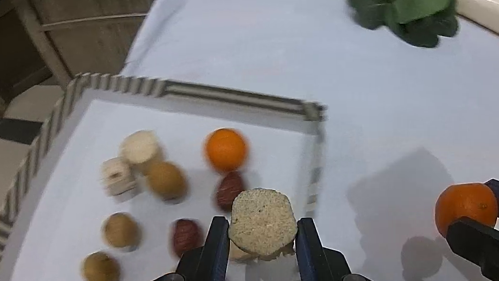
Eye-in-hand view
Measure the width of the beige chunk from the image. -> About 0.027 m.
Determine the distance from the striped tray @ x=107, y=87 to the beige chunk @ x=262, y=224. -> They're about 0.208 m apart.
What's the camera depth reading for the striped tray? -> The striped tray sits about 0.237 m away.
How far away from the viewer does the beige chunk sit? -> The camera is 0.115 m from the beige chunk.
